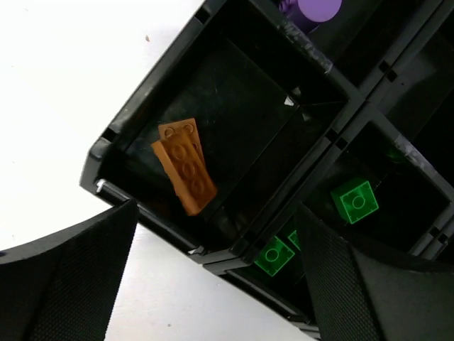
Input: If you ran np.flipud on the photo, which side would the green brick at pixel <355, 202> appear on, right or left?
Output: right
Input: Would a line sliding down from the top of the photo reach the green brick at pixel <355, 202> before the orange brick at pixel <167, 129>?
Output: no
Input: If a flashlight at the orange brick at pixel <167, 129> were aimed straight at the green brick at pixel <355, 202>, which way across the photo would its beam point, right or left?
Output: right
